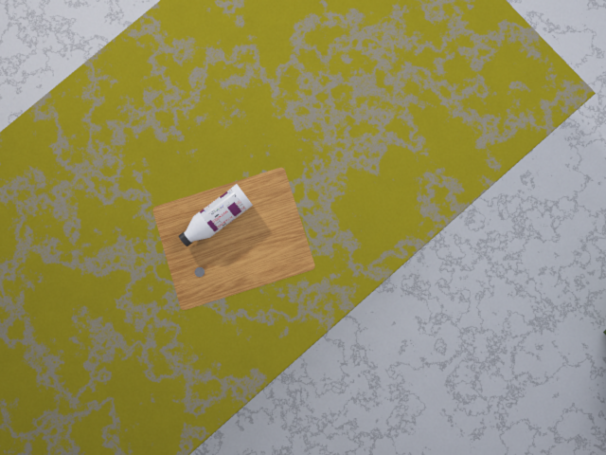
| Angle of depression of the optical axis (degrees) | 85 deg |
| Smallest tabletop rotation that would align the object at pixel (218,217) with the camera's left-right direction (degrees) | 37 deg |
